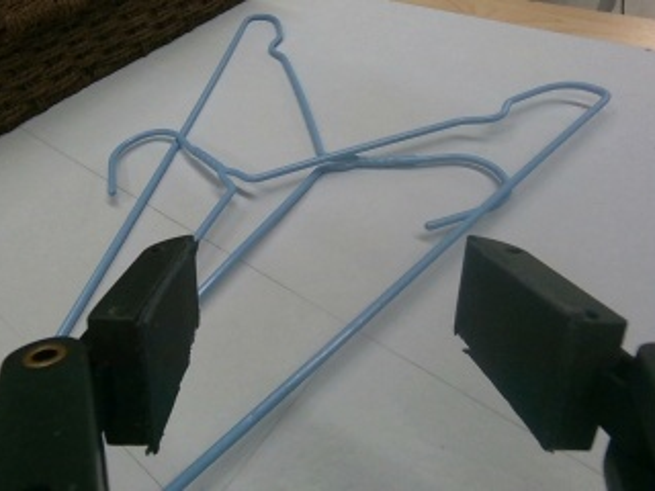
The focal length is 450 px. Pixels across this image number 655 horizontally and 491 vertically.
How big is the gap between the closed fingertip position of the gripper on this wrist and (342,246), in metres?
0.11

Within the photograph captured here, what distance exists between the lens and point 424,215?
232 mm

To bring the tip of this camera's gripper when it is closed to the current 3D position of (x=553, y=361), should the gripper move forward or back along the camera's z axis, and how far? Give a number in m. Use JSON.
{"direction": "back", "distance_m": 0.037}

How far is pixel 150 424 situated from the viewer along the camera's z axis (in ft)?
0.22

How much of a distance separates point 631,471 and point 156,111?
317mm

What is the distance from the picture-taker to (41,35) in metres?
0.29

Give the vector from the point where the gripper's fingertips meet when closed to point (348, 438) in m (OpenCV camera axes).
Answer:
(0.009, 0.063, 0.048)

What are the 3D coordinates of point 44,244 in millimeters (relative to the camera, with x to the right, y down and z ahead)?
(-154, -1, 228)

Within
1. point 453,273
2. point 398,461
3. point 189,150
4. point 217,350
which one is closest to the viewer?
point 398,461

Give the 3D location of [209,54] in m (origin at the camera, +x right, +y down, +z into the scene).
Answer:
(-0.097, -0.157, 0.357)

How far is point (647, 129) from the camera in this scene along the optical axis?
0.27m

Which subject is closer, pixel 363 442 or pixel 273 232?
pixel 363 442

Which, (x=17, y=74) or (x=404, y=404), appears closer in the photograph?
(x=404, y=404)

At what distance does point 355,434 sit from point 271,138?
18.6cm

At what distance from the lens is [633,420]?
2.66 inches

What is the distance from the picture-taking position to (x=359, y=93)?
30.9 cm

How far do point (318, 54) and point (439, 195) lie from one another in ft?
0.57

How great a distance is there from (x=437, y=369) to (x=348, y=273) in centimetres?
5.8

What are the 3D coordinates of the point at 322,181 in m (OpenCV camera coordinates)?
(-0.003, -0.036, 0.252)

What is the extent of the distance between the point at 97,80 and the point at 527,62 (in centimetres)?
32.3

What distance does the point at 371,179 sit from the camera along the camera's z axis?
9.91 inches

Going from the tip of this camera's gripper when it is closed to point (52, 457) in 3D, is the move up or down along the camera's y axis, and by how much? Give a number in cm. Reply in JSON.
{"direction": "down", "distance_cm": 1.7}

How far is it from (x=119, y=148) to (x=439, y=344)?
227 mm

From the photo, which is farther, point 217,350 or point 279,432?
point 217,350

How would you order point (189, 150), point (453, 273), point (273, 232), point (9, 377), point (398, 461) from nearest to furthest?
point (9, 377) → point (398, 461) → point (453, 273) → point (273, 232) → point (189, 150)

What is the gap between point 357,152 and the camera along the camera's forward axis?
10.27 inches

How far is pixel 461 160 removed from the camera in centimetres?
25.8
